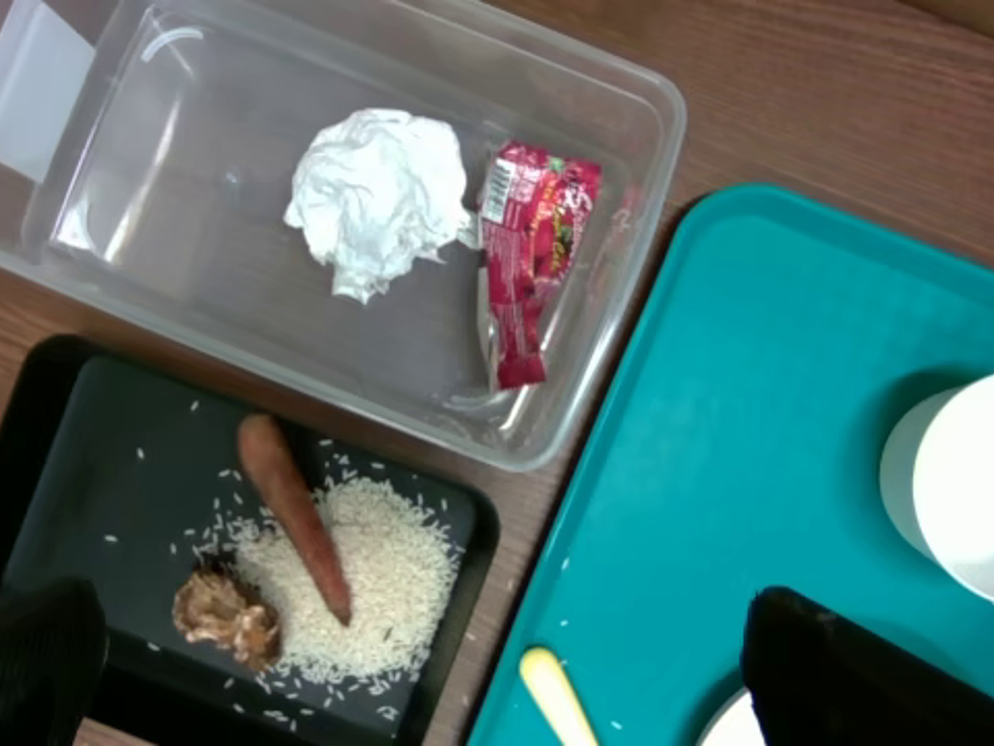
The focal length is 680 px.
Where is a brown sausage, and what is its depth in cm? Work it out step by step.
Pixel: (266, 454)
Opposite edges: (246, 417), (346, 625)
Span in pixels = sqrt((346 - 246)^2 + (625 - 417)^2) = 231 px
Actual span: about 12.7 cm
Depth = focal length * actual span / span in pixels = 680 * 12.7 / 231 = 37.4 cm
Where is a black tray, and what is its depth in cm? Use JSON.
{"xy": [73, 488], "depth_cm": 39.3}
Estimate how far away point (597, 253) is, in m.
0.370
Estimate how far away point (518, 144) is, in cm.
36.8
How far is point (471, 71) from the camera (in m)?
0.356
